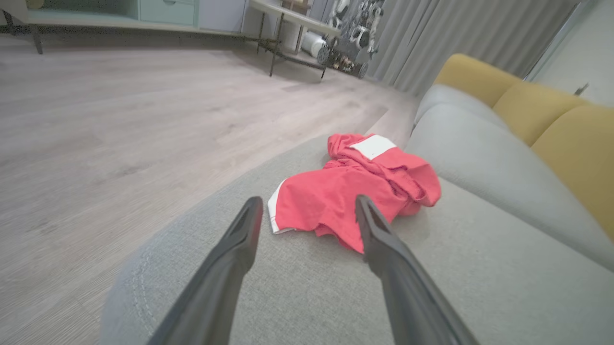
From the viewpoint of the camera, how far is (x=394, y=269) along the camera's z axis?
70 millimetres

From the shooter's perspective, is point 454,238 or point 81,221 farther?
point 81,221

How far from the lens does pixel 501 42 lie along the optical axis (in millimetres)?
2769

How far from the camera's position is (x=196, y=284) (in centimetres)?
6.4

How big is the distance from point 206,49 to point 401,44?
2.636 meters

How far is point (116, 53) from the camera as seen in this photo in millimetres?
1380

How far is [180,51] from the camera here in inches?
69.55

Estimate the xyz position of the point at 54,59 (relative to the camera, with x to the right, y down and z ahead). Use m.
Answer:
(-1.286, -0.630, 1.110)

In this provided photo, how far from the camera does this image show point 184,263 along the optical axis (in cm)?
20.1

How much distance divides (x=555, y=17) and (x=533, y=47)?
0.359 meters

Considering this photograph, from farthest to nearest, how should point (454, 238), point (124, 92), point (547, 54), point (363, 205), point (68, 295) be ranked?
point (547, 54) → point (124, 92) → point (68, 295) → point (454, 238) → point (363, 205)

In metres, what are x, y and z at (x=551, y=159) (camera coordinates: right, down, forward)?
(1.191, -0.113, 1.085)

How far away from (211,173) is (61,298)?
49.6cm

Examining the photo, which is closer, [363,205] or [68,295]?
[363,205]

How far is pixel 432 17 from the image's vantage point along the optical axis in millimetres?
2957

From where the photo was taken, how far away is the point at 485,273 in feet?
0.858

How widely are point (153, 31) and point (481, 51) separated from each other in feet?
12.119

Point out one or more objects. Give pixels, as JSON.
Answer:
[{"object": "garment", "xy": [352, 189]}]
